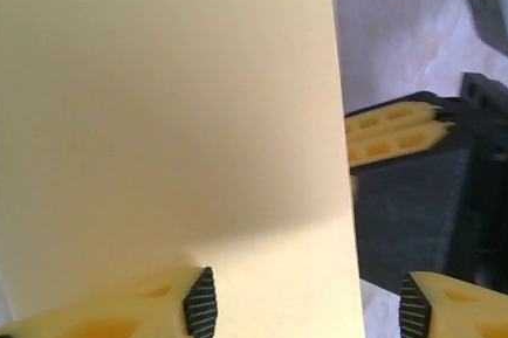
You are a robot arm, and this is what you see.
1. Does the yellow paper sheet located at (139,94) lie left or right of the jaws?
left
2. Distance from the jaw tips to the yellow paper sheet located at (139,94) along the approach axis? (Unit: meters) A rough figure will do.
roughly 0.01 m
